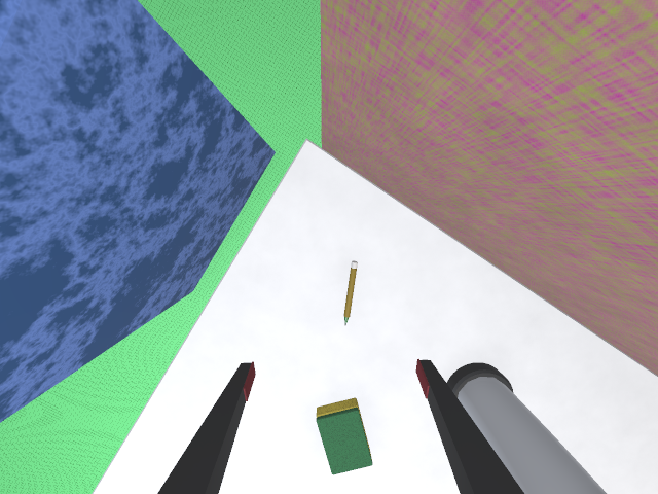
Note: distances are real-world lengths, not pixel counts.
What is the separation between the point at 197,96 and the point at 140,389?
1310 mm

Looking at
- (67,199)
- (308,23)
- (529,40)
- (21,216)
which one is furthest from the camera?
(308,23)

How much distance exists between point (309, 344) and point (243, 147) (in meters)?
0.568

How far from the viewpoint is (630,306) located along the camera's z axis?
0.360m

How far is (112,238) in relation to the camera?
1.461 ft

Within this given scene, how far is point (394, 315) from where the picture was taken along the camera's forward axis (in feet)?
1.245

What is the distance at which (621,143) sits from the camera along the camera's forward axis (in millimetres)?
139

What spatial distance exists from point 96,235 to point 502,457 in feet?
1.912

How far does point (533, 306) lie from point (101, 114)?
587 mm

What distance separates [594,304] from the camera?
45.9 cm

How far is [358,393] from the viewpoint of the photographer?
0.397m

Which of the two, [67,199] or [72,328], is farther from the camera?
[72,328]

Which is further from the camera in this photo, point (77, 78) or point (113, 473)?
point (113, 473)

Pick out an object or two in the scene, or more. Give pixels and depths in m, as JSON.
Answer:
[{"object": "pen", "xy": [350, 290], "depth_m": 0.364}, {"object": "sponge", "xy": [343, 436], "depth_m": 0.378}]

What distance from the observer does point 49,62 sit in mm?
231

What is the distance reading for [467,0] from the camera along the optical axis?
11.9 cm

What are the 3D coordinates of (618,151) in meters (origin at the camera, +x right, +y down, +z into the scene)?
(0.152, -0.050, 0.144)

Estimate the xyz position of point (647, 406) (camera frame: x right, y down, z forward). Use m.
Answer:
(0.478, 0.239, 0.412)
